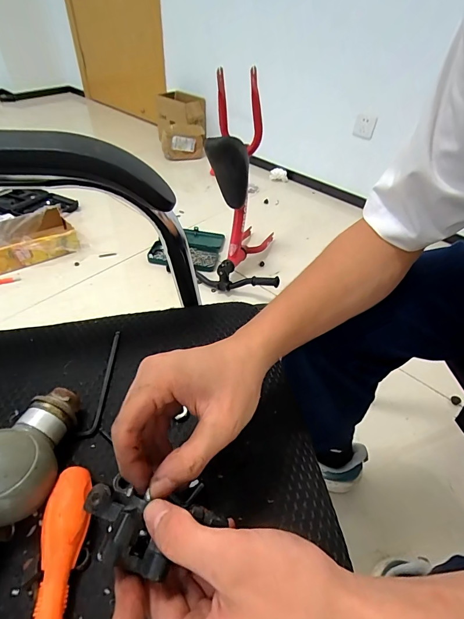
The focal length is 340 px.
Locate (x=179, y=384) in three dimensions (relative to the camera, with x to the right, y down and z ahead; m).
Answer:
(-0.033, 0.048, 0.217)

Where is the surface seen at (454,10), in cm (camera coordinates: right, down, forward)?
(87.7, -117.4, 132.8)

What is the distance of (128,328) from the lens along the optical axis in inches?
15.77

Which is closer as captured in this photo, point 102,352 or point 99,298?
point 102,352

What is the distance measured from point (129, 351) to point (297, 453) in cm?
20.6

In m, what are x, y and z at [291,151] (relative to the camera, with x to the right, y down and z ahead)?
(0.257, -0.682, 1.458)

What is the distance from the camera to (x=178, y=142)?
1748mm

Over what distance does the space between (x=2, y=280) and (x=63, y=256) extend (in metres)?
0.202

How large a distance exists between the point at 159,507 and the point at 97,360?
8.57 inches

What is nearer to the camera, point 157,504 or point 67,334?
point 157,504

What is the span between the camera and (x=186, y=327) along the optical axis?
1.324 ft

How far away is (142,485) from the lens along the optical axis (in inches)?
8.13

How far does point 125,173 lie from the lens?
0.298 meters

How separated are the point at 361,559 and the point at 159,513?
2.101ft

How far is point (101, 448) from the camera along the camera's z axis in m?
0.309

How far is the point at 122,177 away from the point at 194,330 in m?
0.182

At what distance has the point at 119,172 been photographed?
297 millimetres

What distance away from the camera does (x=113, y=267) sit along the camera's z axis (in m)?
1.198

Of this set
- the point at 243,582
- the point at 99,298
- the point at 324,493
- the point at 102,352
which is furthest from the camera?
the point at 99,298

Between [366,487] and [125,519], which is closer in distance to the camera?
[125,519]

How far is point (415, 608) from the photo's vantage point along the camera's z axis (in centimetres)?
15.3

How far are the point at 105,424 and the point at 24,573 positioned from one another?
11.8cm

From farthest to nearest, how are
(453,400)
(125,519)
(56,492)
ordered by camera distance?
(453,400) → (56,492) → (125,519)
